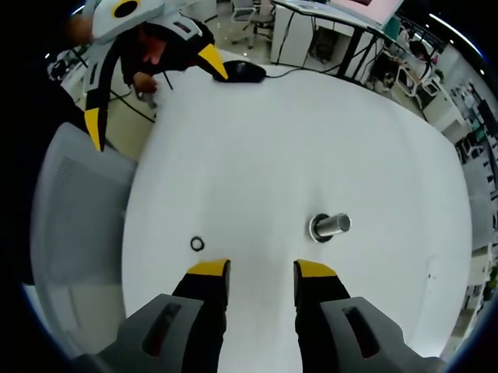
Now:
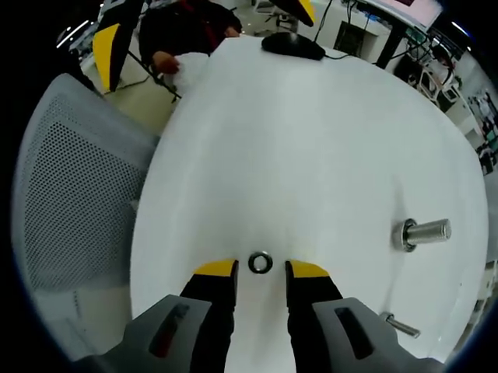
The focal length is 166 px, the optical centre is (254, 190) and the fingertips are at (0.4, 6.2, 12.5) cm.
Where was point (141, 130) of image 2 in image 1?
[123, 157]
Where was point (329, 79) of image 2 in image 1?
[274, 98]
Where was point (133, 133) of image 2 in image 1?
[116, 159]
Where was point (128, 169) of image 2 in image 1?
[116, 186]
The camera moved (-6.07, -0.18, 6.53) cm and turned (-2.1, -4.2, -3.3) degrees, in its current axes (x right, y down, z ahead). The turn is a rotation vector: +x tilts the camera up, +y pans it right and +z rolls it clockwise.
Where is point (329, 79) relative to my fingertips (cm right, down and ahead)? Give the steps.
Match in image 1: (274, 98)
Lens distortion: too large to triangulate
Depth ≈ 18.1 cm
Right of the camera ≈ 10.8 cm
Down from the camera ≈ -15.9 cm
Offset = (right, down, depth) − fingertips = (10.8, -15.9, 18.1) − (0.4, 6.2, 12.5) = (10.4, -22.1, 5.6) cm
Would the fingertips close on that exact spot? no
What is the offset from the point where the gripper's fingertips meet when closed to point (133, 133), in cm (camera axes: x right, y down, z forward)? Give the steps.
Match in image 1: (116, 159)
Lens distortion: too large to triangulate
Depth ≈ 13.6 cm
Right of the camera ≈ -13.1 cm
Down from the camera ≈ -6.2 cm
Offset = (right, down, depth) − fingertips = (-13.1, -6.2, 13.6) − (0.4, 6.2, 12.5) = (-13.5, -12.4, 1.1) cm
Would the fingertips close on that exact spot? no
